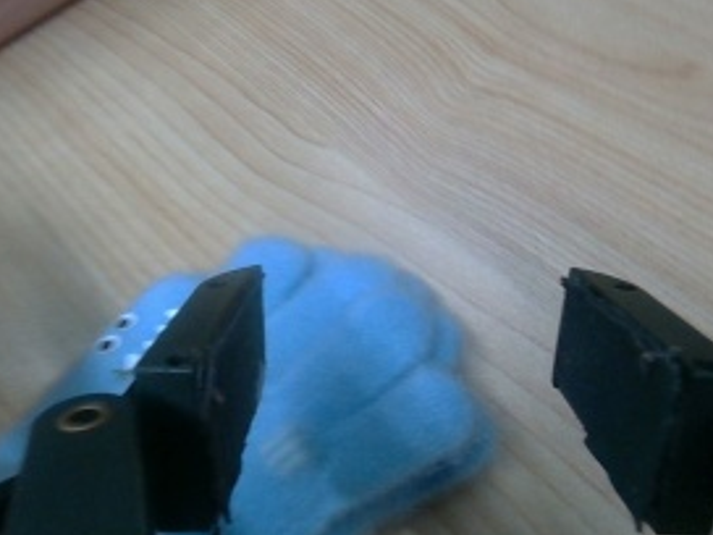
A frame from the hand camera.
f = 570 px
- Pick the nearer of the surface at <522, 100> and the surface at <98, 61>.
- the surface at <522, 100>
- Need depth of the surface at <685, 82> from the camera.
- ~0.174 m
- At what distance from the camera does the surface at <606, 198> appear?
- ~0.158 m
